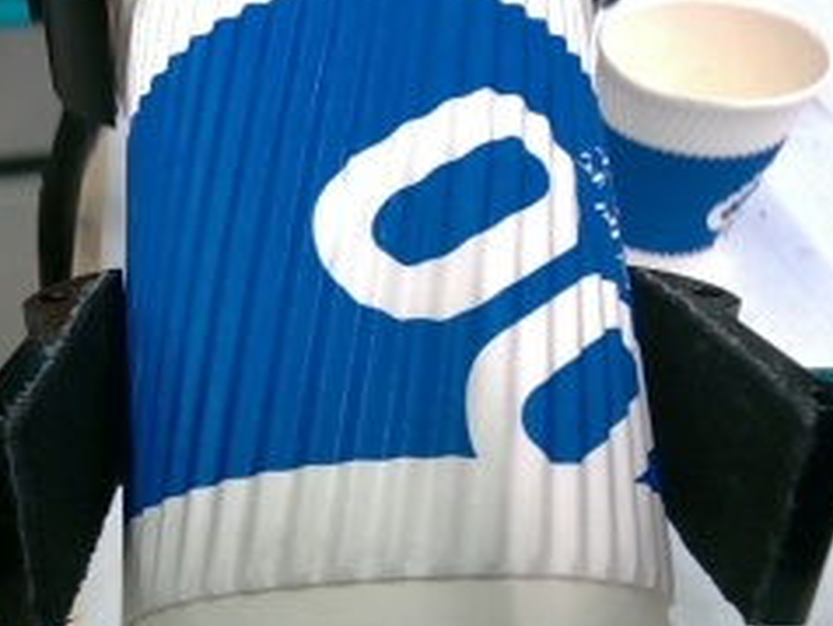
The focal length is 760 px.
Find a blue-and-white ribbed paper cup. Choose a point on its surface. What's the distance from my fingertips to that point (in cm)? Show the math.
Where the fingertips would meet: pixel (371, 406), depth ≈ 11.2 cm
Blue-and-white ribbed paper cup: pixel (397, 529), depth ≈ 7.2 cm
Forward = object depth - fingertip depth = 7.2 - 11.2 = -4.0 cm
Right of the fingertips ≈ -0.1 cm
Down from the fingertips ≈ 0.9 cm
Total distance = √(forward² + right² + down²) = √((-4.0)² + (-0.1)² + 0.9²) = 4.1 cm
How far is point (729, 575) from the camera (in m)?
0.09
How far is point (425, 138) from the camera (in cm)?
8.5
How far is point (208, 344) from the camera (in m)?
0.08
